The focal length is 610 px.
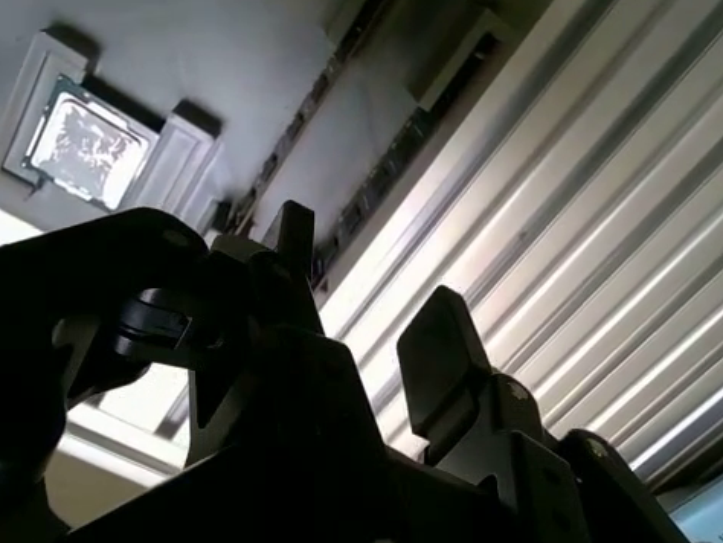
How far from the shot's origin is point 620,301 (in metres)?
0.27

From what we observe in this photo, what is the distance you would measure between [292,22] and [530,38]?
8.4cm

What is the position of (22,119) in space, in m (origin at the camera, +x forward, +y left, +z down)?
(0.203, 0.116, -0.052)

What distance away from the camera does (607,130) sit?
9.27 inches

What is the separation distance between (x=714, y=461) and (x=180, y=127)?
31.5 centimetres

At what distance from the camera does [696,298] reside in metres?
0.27

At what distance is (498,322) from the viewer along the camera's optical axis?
272 mm

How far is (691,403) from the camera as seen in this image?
0.30 meters

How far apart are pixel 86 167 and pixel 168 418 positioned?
0.13m

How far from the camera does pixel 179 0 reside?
19.9cm

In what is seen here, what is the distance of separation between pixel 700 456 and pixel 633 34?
0.23 m

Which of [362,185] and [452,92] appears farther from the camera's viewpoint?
[362,185]

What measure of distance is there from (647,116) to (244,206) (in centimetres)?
15.6

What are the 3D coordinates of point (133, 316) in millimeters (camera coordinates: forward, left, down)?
(94, 36, 7)

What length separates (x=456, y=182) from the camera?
0.789 ft

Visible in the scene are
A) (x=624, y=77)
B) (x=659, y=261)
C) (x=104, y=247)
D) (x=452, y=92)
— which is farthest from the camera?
(x=659, y=261)

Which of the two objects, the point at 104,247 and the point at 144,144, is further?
the point at 144,144

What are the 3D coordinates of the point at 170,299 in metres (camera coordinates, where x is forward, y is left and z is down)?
(0.097, 0.031, 0.005)

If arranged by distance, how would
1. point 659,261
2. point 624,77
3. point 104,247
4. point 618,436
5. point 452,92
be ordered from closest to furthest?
point 104,247 < point 452,92 < point 624,77 < point 659,261 < point 618,436

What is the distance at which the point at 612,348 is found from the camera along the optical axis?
28.3 centimetres

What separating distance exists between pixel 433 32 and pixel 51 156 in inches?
5.48

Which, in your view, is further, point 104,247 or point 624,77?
point 624,77

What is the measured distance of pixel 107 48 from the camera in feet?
0.67
